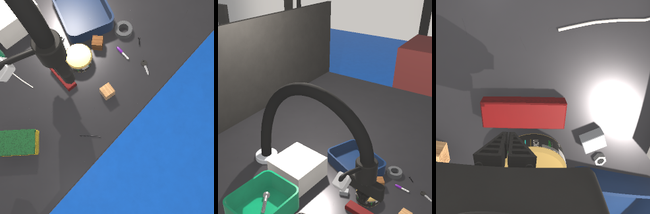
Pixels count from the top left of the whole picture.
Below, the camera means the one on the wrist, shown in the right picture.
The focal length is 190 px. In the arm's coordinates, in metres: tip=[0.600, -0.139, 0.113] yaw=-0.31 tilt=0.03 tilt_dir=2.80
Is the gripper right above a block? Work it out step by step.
Block: at (523, 112)
Going straight down, the gripper lands at: (512, 117)
Gap right in the image ≈ 0.013 m
Gap up in the image ≈ 0.006 m
Image right, in the arm's axes = (cos(yaw), sin(yaw)) = (cos(-0.31), sin(-0.31)) = (0.952, -0.305)
Image up, in the arm's axes = (-sin(yaw), cos(yaw)) = (0.305, 0.952)
Move = gap right × image right + gap up × image up = 0.013 × (0.952, -0.305) + 0.006 × (0.305, 0.952) = (0.014, 0.002) m
New position = tip + move = (0.600, -0.139) + (0.014, 0.002) = (0.614, -0.137) m
Distance to move = √(0.014² + 0.002²) = 0.014 m
Lined up (within 0.02 m)? 0.014 < 0.02, so yes
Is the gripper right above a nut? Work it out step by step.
Nut: at (601, 160)
Going straight down, the gripper lands at: (512, 117)
Gap right in the image ≈ 0.129 m
Gap up in the image ≈ -0.076 m
Image right, in the arm's axes = (cos(yaw), sin(yaw)) = (cos(-0.31), sin(-0.31)) = (0.952, -0.305)
Image up, in the arm's axes = (-sin(yaw), cos(yaw)) = (0.305, 0.952)
Move = gap right × image right + gap up × image up = 0.129 × (0.952, -0.305) + (-0.076) × (0.305, 0.952) = (0.100, -0.112) m
New position = tip + move = (0.600, -0.139) + (0.100, -0.112) = (0.700, -0.251) m
Distance to move = √(0.100² + (-0.112)²) = 0.150 m
Lined up (within 0.02 m)? 0.150 ≥ 0.02, so no
